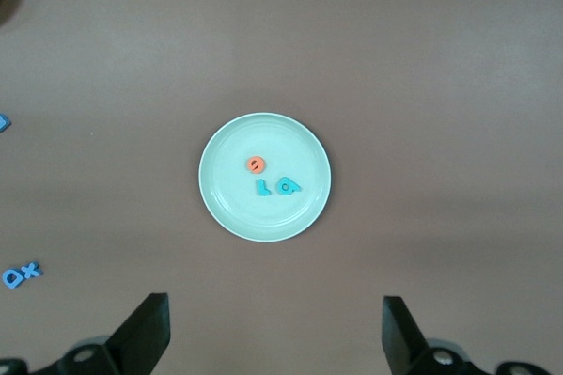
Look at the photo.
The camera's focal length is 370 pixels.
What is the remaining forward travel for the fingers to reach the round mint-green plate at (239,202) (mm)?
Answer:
406mm
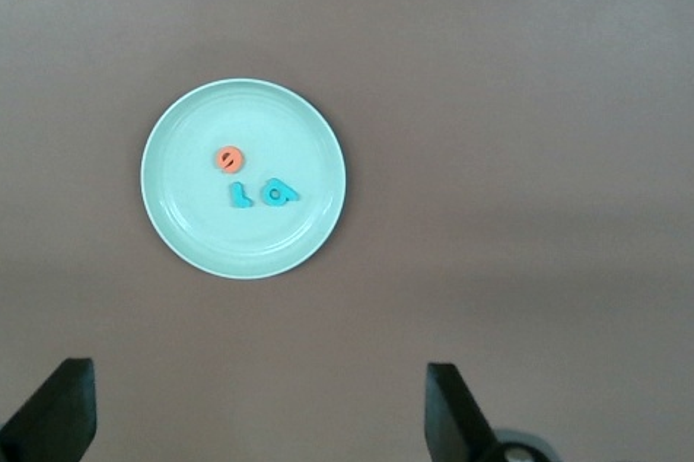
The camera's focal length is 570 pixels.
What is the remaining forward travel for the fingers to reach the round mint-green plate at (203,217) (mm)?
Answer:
406mm
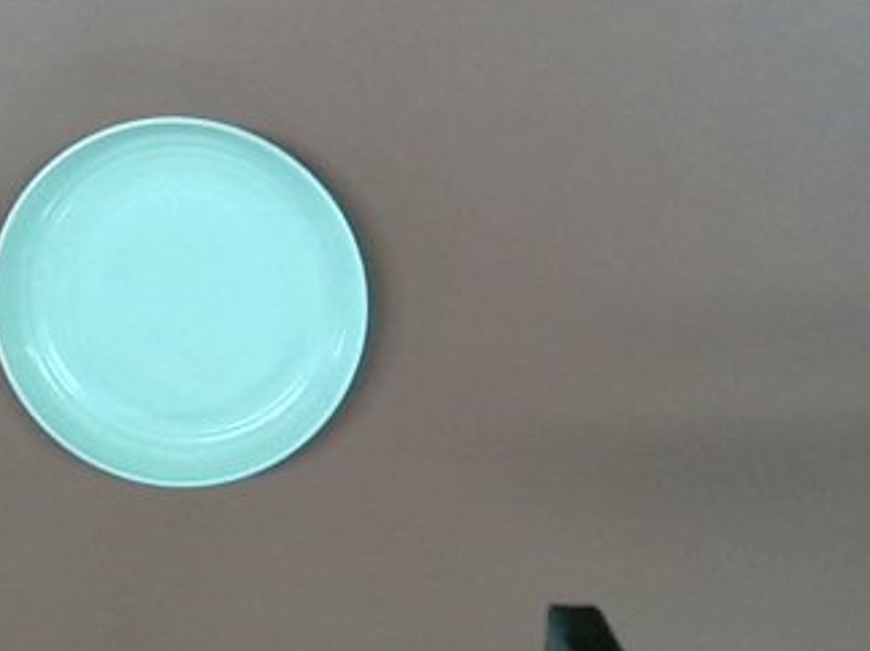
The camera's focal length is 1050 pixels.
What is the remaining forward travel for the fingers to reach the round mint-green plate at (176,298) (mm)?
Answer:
402mm
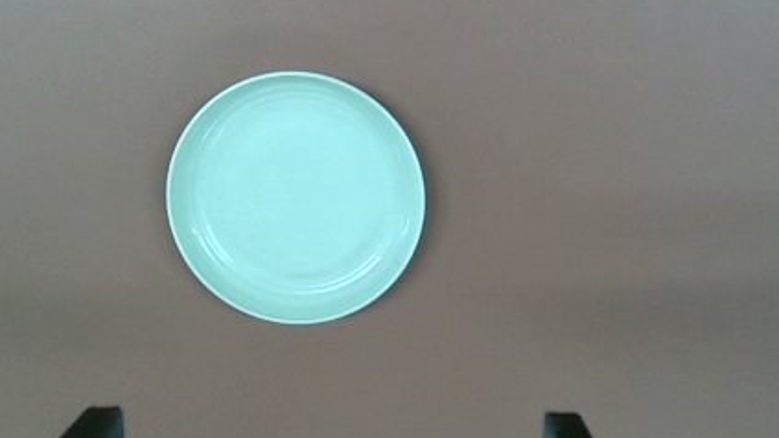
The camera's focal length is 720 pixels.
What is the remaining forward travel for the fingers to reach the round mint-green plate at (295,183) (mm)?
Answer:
400mm
